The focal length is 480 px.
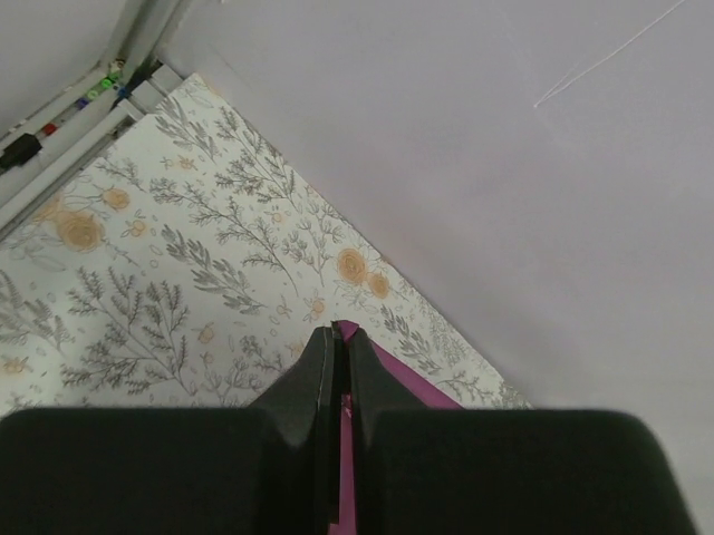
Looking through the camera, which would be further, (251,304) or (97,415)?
(251,304)

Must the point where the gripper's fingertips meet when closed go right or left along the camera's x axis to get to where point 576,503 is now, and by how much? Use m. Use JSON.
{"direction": "right", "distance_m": 0.018}

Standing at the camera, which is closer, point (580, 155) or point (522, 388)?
point (580, 155)

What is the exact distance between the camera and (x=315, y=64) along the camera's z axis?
15.09 inches

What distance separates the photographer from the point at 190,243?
0.395 meters

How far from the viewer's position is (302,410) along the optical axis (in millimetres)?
80

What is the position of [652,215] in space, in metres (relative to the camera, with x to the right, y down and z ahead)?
(0.228, -0.040, 0.372)

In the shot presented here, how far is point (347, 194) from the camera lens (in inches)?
19.15

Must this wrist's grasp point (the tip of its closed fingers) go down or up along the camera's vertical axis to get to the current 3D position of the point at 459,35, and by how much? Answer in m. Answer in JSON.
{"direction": "up", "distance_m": 0.177}

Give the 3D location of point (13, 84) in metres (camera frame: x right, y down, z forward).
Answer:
(-0.221, -0.118, 0.304)

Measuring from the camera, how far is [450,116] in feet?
1.223

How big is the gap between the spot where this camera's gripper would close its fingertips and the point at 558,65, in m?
0.261

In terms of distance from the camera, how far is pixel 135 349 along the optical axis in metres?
0.346

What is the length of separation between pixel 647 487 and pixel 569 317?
0.512m

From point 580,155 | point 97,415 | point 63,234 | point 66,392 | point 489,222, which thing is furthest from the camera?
point 489,222

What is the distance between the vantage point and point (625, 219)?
1.258 ft

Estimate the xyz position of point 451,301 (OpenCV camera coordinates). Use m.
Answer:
(0.108, 0.039, 0.555)

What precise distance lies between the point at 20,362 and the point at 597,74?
1.354 ft

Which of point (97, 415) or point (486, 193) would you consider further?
point (486, 193)

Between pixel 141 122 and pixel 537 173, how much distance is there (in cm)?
32.5

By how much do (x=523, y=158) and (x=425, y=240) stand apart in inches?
5.66

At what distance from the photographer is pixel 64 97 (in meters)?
0.387

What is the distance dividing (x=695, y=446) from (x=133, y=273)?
2.199ft

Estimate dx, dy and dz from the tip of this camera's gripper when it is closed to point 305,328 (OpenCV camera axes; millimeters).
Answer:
(-44, 36, 299)

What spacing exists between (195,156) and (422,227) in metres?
0.223

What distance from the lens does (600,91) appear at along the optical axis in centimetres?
31.6

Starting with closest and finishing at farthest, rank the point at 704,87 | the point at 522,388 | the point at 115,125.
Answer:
1. the point at 704,87
2. the point at 115,125
3. the point at 522,388
